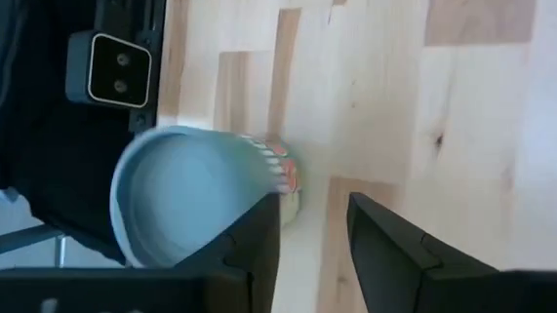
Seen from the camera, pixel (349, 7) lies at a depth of 7 in.
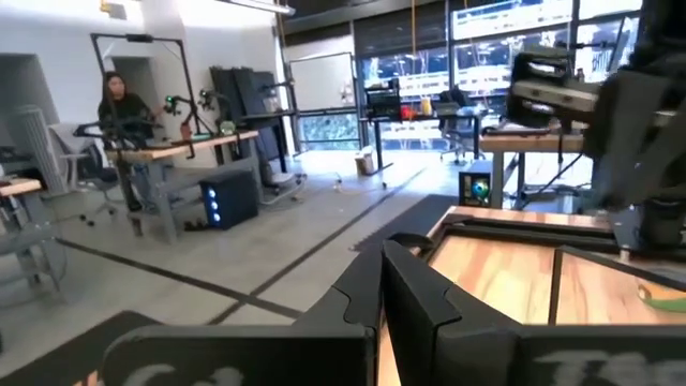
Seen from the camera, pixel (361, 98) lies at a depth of 196 in.
